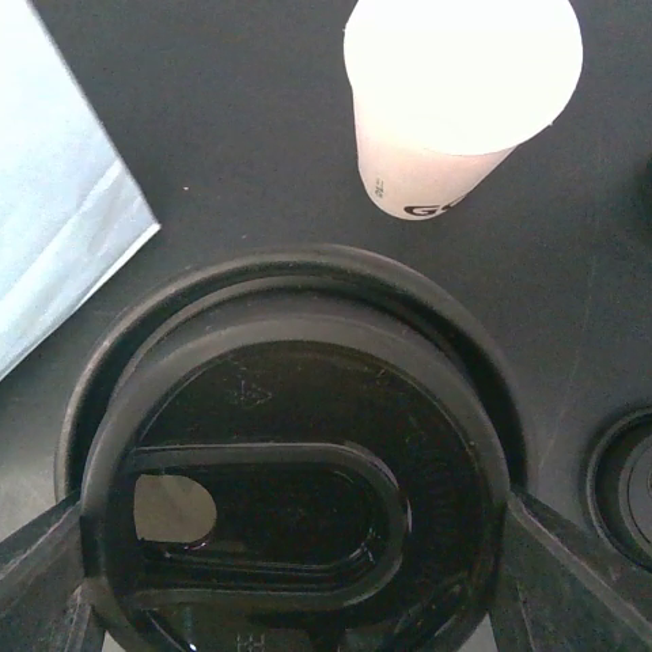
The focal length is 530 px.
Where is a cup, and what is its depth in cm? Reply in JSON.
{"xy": [458, 80], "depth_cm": 19.9}
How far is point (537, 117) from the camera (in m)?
0.20
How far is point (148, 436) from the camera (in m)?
0.09
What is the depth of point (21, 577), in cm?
7.0
